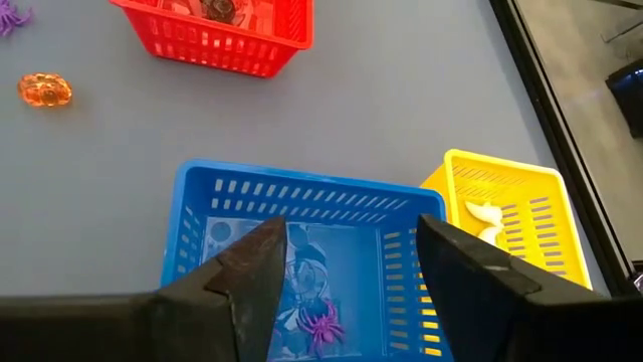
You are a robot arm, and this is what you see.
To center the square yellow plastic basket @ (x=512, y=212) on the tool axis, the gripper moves 6.1 inches to the right and 2.7 inches down.
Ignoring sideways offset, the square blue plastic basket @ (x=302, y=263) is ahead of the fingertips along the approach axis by 3.3 inches.
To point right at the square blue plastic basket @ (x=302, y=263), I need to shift 0.8 inches to the left and 2.8 inches down.
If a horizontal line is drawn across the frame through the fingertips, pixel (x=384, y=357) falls below it.
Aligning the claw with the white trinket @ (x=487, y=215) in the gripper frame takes 5.1 inches to the right and 2.7 inches down.
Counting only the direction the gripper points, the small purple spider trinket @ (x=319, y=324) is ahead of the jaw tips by 2.4 inches.
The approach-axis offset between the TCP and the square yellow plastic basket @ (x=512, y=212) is 6.1 inches.
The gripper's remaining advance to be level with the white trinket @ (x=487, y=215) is 5.8 inches.
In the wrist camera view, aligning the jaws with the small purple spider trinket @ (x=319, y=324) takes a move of 0.4 inches to the left and 3.9 inches down.
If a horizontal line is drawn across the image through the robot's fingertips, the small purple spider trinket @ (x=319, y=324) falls below it.
